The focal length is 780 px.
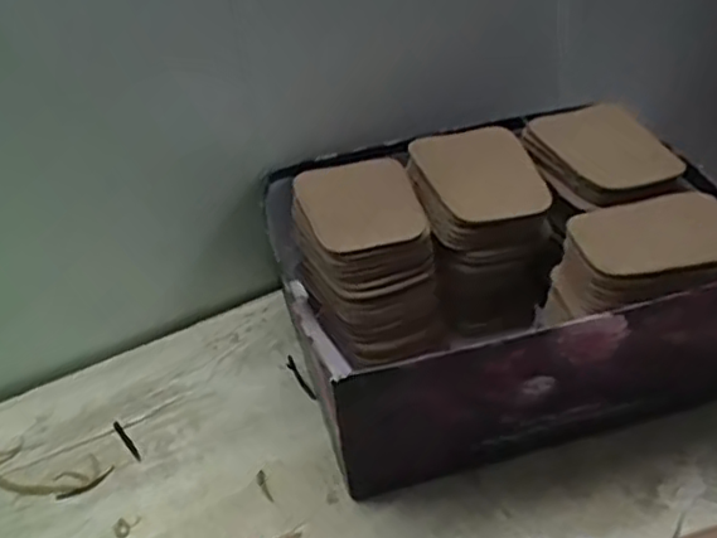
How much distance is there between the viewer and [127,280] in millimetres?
755

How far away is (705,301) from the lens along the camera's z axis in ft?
1.649

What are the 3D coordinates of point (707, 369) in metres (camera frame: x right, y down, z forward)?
(0.247, 0.071, 0.547)

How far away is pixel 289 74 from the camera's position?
0.828 m

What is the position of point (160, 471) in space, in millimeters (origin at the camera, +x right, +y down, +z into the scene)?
(-143, 146, 563)

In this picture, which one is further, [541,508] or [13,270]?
[13,270]

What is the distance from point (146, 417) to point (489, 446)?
26.4 centimetres

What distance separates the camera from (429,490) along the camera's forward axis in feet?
1.763

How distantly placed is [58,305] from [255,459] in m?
0.328

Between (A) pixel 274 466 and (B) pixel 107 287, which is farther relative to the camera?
(B) pixel 107 287

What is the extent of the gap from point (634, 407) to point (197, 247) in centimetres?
39.9

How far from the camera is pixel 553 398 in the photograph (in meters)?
0.518

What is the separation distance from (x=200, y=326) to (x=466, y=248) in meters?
0.256

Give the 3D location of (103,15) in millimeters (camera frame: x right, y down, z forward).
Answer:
(-215, -214, 656)

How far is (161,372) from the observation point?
2.104ft

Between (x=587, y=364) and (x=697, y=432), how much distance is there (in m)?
0.110

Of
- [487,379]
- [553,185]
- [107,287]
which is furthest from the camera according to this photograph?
[107,287]

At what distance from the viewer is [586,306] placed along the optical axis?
552mm

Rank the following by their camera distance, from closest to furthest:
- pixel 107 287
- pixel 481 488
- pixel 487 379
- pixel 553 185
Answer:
pixel 487 379 < pixel 481 488 < pixel 553 185 < pixel 107 287

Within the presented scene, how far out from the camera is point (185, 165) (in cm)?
68.2

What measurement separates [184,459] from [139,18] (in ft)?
1.174

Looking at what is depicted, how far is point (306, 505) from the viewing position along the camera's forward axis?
531 mm

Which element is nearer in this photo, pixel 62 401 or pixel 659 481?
pixel 659 481
